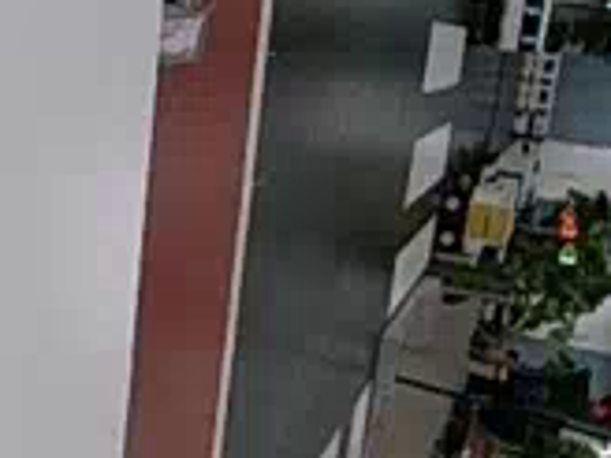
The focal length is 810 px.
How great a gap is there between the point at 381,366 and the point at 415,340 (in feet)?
4.151

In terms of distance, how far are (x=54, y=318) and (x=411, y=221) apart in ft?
21.839

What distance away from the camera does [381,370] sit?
675.7cm

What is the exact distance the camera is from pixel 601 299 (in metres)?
9.345

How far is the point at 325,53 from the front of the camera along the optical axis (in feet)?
12.931

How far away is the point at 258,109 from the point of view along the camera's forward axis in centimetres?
318.4

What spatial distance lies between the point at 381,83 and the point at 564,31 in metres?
9.146

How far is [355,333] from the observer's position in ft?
18.754

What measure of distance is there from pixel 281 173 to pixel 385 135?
202.4cm

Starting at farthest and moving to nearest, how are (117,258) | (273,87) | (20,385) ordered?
1. (273,87)
2. (117,258)
3. (20,385)

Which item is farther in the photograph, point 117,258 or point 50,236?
point 117,258

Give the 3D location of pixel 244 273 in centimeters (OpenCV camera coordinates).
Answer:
(-26.6, 18.5, 340.4)

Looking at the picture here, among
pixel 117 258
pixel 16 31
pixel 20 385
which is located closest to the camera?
pixel 16 31

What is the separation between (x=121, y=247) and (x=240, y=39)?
2449mm

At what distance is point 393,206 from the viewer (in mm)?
6150

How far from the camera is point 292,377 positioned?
4.405 m

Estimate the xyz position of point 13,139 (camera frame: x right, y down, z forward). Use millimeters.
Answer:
(-159, -49, 421)

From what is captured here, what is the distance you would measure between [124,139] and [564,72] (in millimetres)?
13734

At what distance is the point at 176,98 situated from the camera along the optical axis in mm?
2680

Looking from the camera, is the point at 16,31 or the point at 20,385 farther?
the point at 20,385

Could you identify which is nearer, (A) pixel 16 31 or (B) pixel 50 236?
(A) pixel 16 31

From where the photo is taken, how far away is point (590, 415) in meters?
6.686

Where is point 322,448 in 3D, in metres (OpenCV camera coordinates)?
(0.078, 1.415, 5.416)
